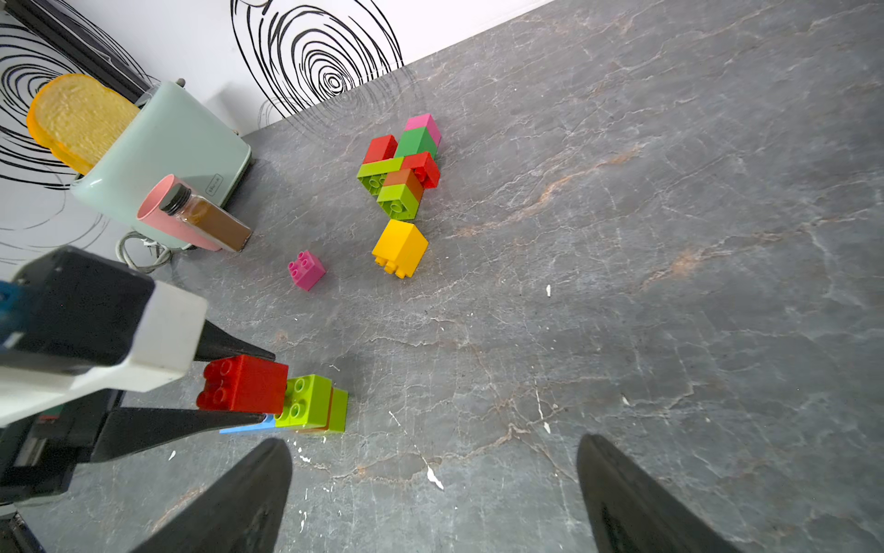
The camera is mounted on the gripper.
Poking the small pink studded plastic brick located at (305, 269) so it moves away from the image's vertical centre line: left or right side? Right.
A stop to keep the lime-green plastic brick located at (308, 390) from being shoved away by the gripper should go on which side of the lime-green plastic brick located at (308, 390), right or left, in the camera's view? Left.
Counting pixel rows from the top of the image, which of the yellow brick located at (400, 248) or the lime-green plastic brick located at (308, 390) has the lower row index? The yellow brick.
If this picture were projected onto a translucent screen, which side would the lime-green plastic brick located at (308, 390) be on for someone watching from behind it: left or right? Right.
